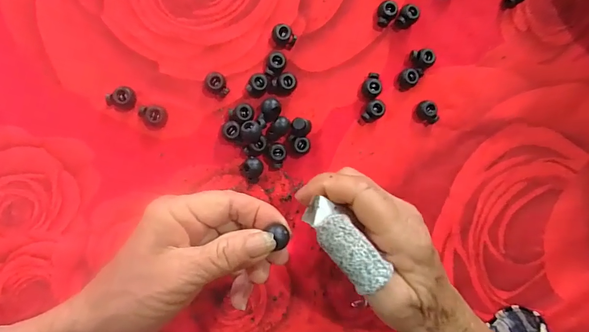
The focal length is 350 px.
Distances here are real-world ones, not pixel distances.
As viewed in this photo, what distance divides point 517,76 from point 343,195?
214mm

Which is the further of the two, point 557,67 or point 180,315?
point 557,67

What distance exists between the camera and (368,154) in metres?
0.283

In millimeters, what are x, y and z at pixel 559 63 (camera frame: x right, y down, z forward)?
(231, -89, 311)

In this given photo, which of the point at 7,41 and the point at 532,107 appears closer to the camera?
the point at 7,41

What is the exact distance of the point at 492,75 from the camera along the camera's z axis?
0.992ft

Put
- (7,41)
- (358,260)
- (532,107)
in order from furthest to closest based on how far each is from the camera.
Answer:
(532,107), (7,41), (358,260)

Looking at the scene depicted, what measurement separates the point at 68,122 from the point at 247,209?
0.149 metres

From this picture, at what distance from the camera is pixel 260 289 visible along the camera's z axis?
273mm

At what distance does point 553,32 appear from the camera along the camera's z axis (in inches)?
12.16

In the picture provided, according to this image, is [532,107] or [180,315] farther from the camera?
[532,107]

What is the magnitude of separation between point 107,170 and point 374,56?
0.222m

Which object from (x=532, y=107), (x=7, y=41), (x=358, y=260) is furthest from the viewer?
(x=532, y=107)

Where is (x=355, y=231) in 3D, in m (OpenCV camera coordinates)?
(0.034, 0.036, 0.197)

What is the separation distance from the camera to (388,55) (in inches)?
11.12

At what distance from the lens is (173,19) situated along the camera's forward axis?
0.258m

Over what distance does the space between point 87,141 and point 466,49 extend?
0.307 meters

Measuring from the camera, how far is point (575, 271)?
314mm

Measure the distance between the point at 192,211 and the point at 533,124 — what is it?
29.3 centimetres

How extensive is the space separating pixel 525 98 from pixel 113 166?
341mm

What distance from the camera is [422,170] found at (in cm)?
29.2

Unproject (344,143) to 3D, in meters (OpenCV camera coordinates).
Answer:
(0.040, -0.018, 0.281)

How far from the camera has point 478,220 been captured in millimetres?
300
